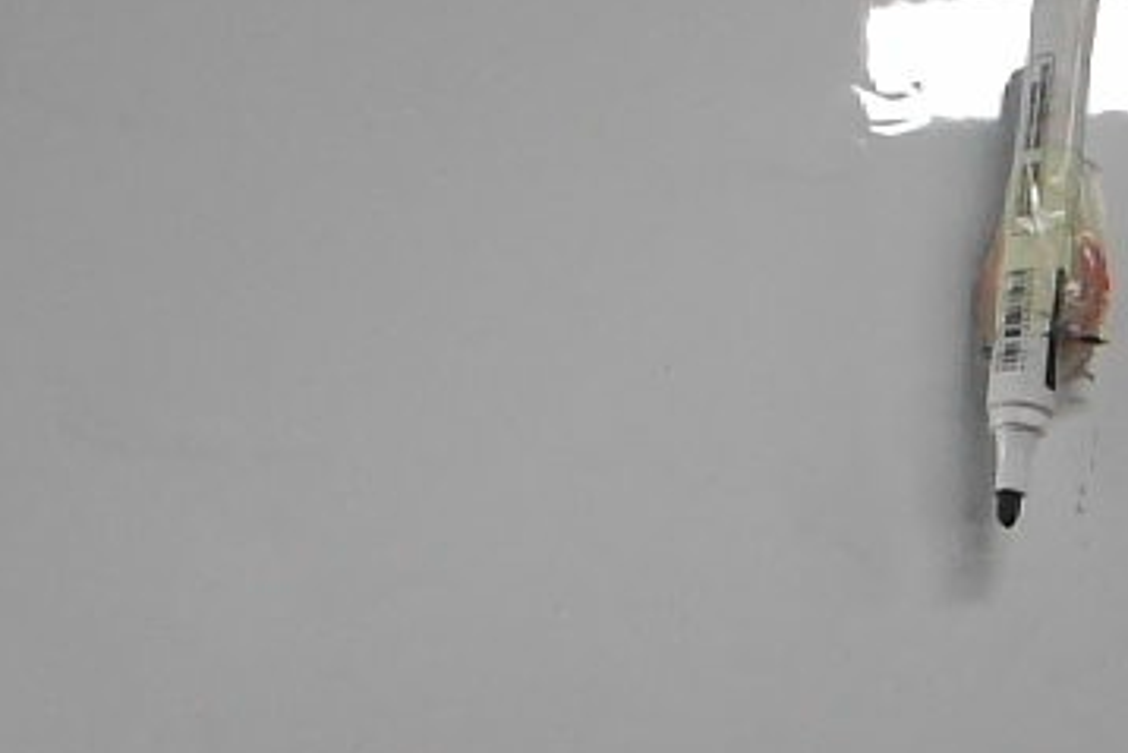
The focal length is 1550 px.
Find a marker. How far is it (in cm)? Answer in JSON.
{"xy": [1047, 256], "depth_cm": 34.6}
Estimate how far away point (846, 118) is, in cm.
38.2
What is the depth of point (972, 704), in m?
0.34
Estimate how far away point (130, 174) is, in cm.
37.6
